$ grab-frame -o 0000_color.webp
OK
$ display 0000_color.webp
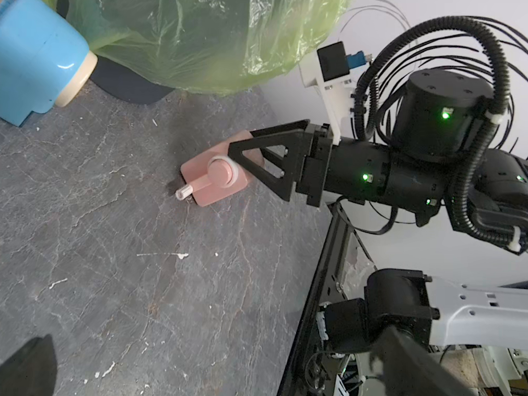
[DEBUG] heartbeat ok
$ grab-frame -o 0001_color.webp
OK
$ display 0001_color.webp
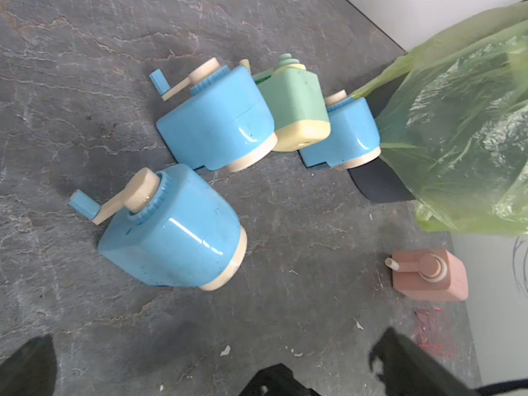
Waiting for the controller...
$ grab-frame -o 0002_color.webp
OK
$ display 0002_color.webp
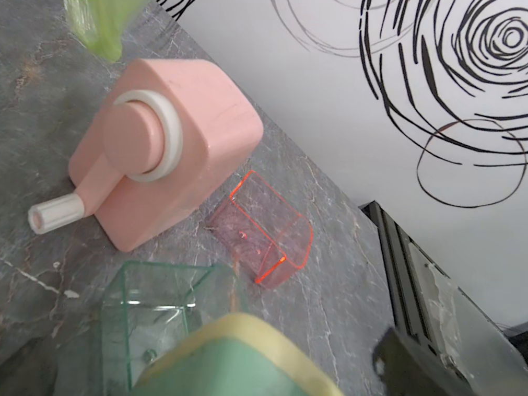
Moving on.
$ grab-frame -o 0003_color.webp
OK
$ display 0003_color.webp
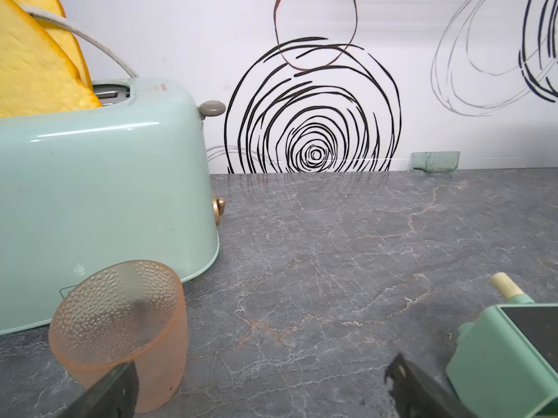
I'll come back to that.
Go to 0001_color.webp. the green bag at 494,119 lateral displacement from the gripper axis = Right 0.261 meters.
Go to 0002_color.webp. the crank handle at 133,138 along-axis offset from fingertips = 0.061 meters.
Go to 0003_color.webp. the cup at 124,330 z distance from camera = 0.211 meters.
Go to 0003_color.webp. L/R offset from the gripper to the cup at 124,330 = Left 0.107 meters.
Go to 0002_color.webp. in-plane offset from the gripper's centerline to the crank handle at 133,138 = Left 0.032 meters and up 0.032 meters.
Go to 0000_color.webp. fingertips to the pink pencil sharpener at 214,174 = 0.292 meters.
